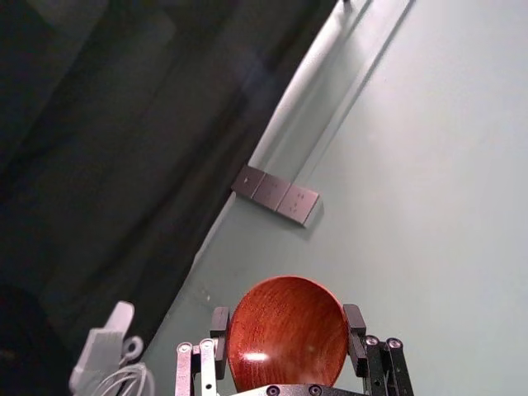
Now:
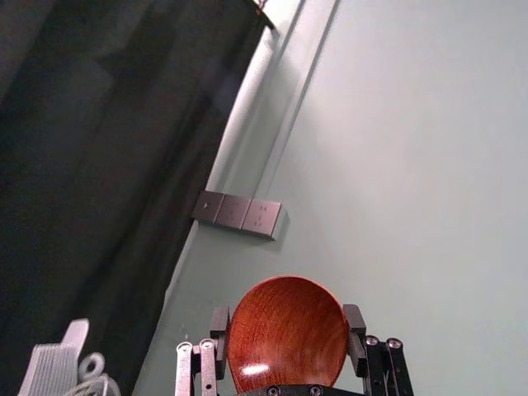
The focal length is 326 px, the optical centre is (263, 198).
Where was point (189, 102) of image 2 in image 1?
[247, 74]
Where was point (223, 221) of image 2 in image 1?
[260, 199]
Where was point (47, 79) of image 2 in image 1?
[116, 39]
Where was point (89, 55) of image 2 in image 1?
[158, 17]
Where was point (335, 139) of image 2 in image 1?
[388, 138]
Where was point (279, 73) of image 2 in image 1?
[344, 54]
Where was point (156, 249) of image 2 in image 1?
[193, 213]
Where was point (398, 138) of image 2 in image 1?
[455, 151]
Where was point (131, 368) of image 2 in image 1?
[156, 314]
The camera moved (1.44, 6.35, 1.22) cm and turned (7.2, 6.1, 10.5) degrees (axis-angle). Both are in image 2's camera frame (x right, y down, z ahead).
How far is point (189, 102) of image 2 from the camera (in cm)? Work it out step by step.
Match in image 1: (247, 74)
Lens distortion: small
Corrected for the turn = (247, 74) rotated by (-7.2, -6.1, -10.5) degrees = (195, 125)
Shift in y = 125 − 102 = 23 px
Pixels from centre = 125 − 198 = -73 px
Depth = (focal length × move down − pixels from centre × move ahead) ÷ shift = (326 × 6.35 − (-73) × 1.22) ÷ 23 = (2070.1 − (-89.06)) ÷ 23 = 2159.16 ÷ 23 = 93.9 cm
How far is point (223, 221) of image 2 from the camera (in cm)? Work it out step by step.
Match in image 1: (260, 199)
Lens distortion: small
Corrected for the turn = (260, 199) rotated by (-7.2, -6.1, -10.5) degrees = (229, 244)
Shift in y = 244 − 221 = 23 px
Pixels from centre = 244 − 198 = 46 px
Depth = (focal length × move down − pixels from centre × move ahead) ÷ shift = (326 × 6.35 − 46 × 1.22) ÷ 23 = (2070.1 − 56.12) ÷ 23 = 2013.98 ÷ 23 = 87.6 cm
